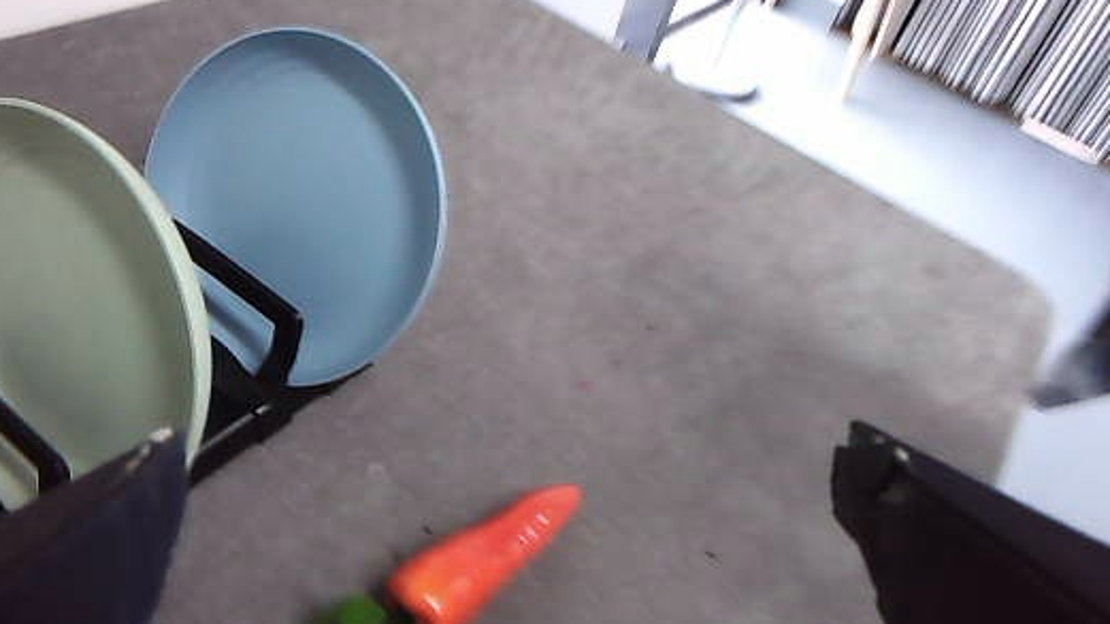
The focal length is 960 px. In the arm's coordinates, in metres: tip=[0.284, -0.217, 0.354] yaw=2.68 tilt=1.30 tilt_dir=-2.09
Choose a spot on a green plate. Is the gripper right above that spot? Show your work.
Green plate: pixel (45, 284)
Going straight down, the gripper lands: below the image
Gap right in the image ≈ -0.183 m
Gap up in the image ≈ 0.282 m
Image right, in the arm's axes = (cos(yaw), sin(yaw)) = (cos(2.68), sin(2.68)) = (-0.895, 0.445)
Image up, in the arm's axes = (-sin(yaw), cos(yaw)) = (-0.445, -0.895)
Move = gap right × image right + gap up × image up = -0.183 × (-0.895, 0.445) + 0.282 × (-0.445, -0.895) = (0.038, -0.334) m
Goal = tip + move = (0.284, -0.217) + (0.038, -0.334) = (0.322, -0.551) m
Length of the move = √(0.038² + (-0.334)²) = 0.336 m
Lined up (within 0.02 m)? 0.336 ≥ 0.02, so no
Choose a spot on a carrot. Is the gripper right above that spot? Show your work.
Carrot: pixel (482, 561)
Going straight down, the gripper lands: below the image
Gap right in the image ≈ 0.050 m
Gap up in the image ≈ 0.211 m
Image right, in the arm's axes = (cos(yaw), sin(yaw)) = (cos(2.68), sin(2.68)) = (-0.895, 0.445)
Image up, in the arm's axes = (-sin(yaw), cos(yaw)) = (-0.445, -0.895)
Move = gap right × image right + gap up × image up = 0.050 × (-0.895, 0.445) + 0.211 × (-0.445, -0.895) = (-0.139, -0.167) m
Goal = tip + move = (0.284, -0.217) + (-0.139, -0.167) = (0.145, -0.384) m
Length of the move = √((-0.139)² + (-0.167)²) = 0.217 m
Lined up (within 0.02 m)? 0.217 ≥ 0.02, so no
